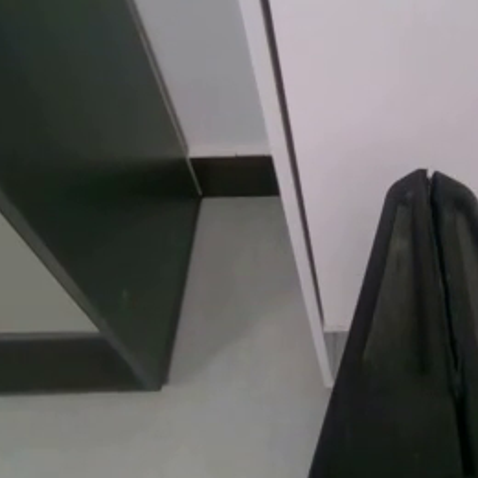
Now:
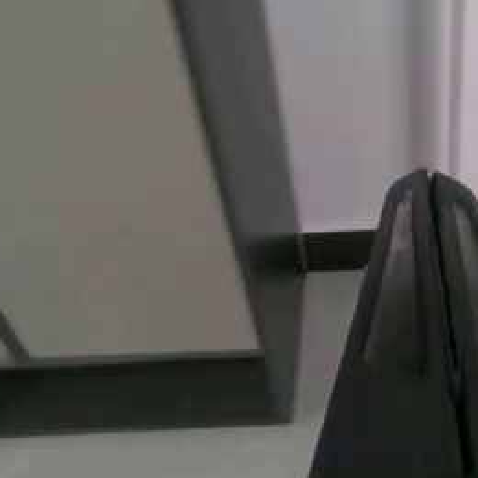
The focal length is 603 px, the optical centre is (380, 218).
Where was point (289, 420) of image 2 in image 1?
[161, 383]
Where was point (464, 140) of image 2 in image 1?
[306, 121]
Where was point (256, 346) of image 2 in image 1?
[93, 327]
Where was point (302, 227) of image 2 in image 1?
[189, 150]
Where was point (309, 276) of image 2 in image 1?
[205, 203]
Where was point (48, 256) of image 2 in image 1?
out of view
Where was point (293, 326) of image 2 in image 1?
[171, 274]
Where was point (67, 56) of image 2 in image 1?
out of view
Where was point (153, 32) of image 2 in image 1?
out of view
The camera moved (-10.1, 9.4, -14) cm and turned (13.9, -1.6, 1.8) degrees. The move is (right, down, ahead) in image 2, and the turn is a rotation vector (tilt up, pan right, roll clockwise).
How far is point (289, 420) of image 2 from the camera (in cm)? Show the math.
Match in image 1: (161, 383)
Lens distortion: small
Without the rotation = (161, 383) rotated by (-13.9, 1.6, -1.8) degrees = (166, 560)
Shift in y = 560 - 420 = 140 px
Pixels from centre = 560 - 218 = 342 px
Depth = (focal length * move down - pixels from centre * move ahead) / shift = (603 * 9.4 - 342 * (-14)) / 140 = (5668.2 - (-4788)) / 140 = 10456.2 / 140 = 74.7 cm
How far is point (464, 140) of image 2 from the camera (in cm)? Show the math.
Match in image 1: (306, 121)
Lens distortion: small
Without the rotation = (306, 121) rotated by (-13.9, 1.6, -1.8) degrees = (323, 270)
Shift in x = 323 - 464 = -141 px
Pixels from centre = 323 - 380 = -57 px
Depth = (focal length * move right - pixels from centre * move ahead) / shift = (603 * (-10.1) - (-57) * (-14)) / (-141) = (-6090.3 - 798) / (-141) = -6888.3 / (-141) = 48.9 cm
